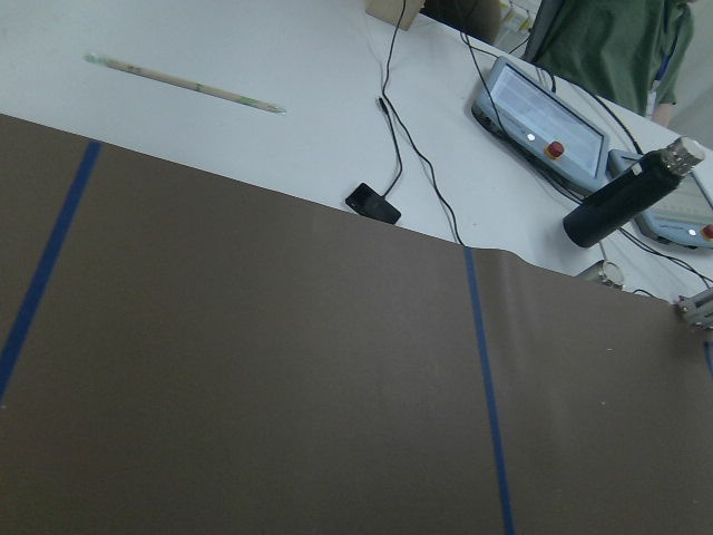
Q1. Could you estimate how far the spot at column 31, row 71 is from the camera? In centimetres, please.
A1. I'd say 57.8 centimetres.

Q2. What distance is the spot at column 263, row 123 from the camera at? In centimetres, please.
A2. I'd say 70.3 centimetres.

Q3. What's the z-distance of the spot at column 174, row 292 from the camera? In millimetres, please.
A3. That's 414 millimetres.

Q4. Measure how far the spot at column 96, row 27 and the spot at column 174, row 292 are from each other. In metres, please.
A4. About 0.449 metres apart.

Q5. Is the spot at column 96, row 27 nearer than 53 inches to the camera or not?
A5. Yes

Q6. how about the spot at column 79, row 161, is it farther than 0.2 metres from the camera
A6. Yes

